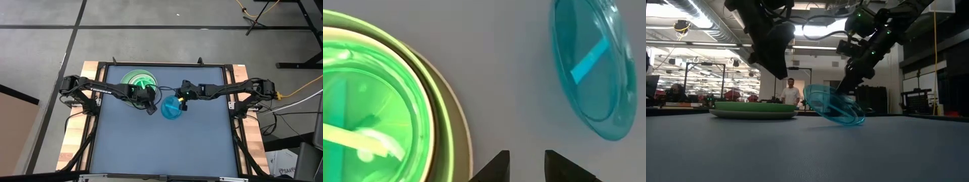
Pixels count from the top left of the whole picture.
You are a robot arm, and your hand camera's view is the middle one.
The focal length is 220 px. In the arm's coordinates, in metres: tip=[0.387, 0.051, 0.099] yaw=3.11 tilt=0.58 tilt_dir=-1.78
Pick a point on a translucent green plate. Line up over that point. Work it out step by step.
Translucent green plate: pixel (352, 126)
Going straight down, the gripper lands at: (504, 163)
Offset right in the picture ≈ -0.138 m
Offset up in the picture ≈ 0.031 m
Picture right, in the arm's axes = (cos(yaw), sin(yaw)) = (cos(3.11), sin(3.11)) = (-1.000, 0.032)
Picture up, in the arm's axes = (-sin(yaw), cos(yaw)) = (-0.032, -1.000)
Move = offset right × picture right + offset up × picture up = -0.138 × (-1.000, 0.032) + 0.031 × (-0.032, -1.000) = (0.137, -0.035) m
New position = tip + move = (0.387, 0.051) + (0.137, -0.035) = (0.524, 0.016) m
Distance to move = √(0.137² + (-0.035)²) = 0.141 m
Lined up before moving (within 0.02 m)? 0.141 ≥ 0.02, so no
